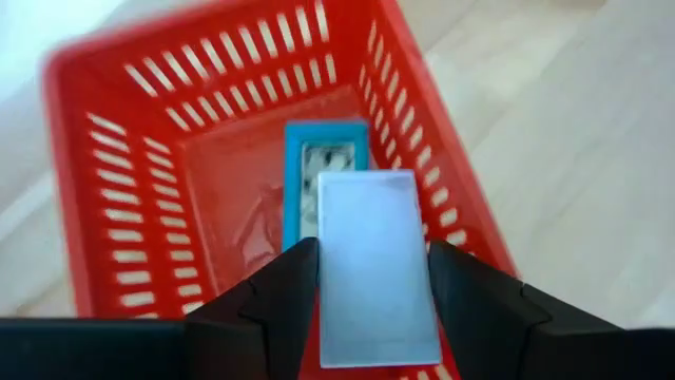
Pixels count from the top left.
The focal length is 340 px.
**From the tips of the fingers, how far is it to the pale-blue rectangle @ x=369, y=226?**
10 millimetres

